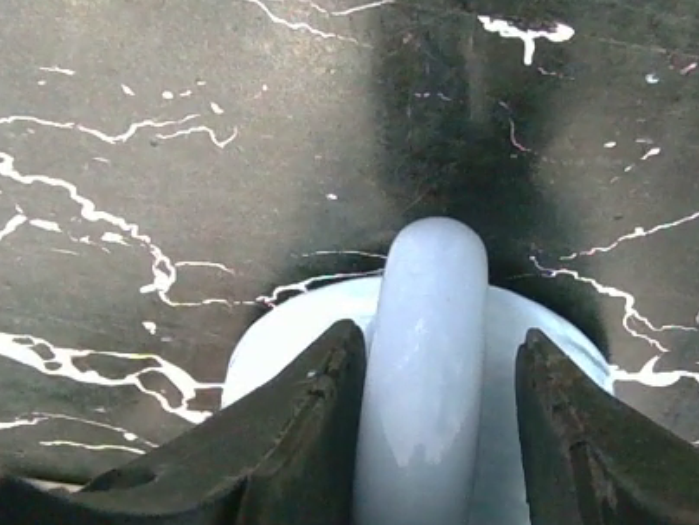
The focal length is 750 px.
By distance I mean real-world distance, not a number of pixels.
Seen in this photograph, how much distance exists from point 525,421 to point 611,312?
61mm

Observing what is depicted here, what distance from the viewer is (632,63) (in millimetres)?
126

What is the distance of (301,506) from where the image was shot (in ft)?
0.29

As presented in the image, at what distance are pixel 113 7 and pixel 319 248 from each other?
6.5 centimetres

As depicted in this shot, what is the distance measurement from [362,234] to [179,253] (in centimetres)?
4.4

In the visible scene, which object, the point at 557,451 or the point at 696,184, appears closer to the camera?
the point at 557,451

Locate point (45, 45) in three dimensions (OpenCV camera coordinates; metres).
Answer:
(-0.054, -0.039, 0.143)

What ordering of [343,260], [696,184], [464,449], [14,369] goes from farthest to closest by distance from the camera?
[14,369]
[343,260]
[696,184]
[464,449]

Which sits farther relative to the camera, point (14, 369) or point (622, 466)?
point (14, 369)

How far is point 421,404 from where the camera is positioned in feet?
0.40

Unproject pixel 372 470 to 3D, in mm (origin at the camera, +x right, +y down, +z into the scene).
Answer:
(4, 33, 120)

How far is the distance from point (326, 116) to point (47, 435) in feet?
0.54

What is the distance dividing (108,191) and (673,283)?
127 mm

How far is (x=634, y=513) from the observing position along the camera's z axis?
0.06m

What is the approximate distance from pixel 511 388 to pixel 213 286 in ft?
0.25

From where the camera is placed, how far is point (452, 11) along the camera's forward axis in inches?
4.91

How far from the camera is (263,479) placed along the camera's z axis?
0.249ft

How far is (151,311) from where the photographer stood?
7.75 inches

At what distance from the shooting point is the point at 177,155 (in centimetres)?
15.7

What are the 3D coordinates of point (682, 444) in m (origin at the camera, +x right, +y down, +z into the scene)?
(0.038, 0.021, 0.081)

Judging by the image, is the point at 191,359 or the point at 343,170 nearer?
the point at 343,170

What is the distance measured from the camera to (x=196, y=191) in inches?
6.47

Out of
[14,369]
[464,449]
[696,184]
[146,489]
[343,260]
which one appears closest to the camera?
[146,489]
